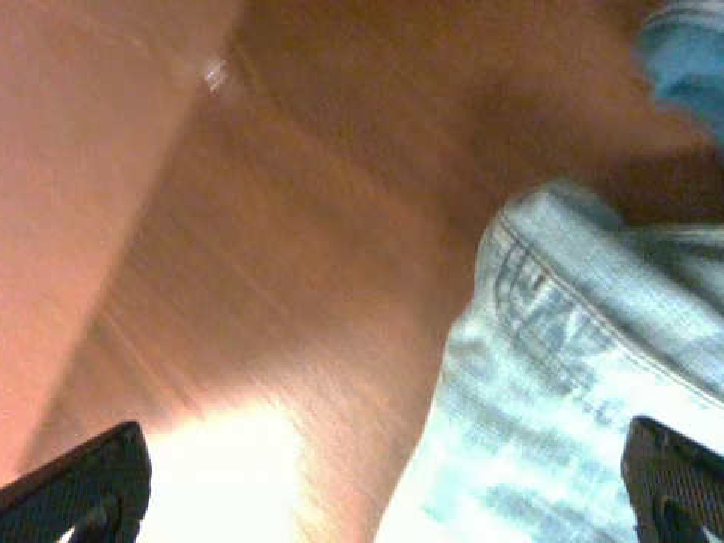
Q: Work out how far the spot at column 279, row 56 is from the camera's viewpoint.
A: Estimated at 0.326 m.
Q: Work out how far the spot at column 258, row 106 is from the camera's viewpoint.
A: Estimated at 0.333 m.
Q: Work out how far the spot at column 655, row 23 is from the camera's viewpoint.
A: Estimated at 0.184 m.
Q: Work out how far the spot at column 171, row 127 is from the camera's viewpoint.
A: Estimated at 0.372 m.
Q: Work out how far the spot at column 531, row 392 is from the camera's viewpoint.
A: Estimated at 0.193 m.
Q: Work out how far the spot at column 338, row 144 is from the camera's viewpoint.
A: Estimated at 0.301 m.
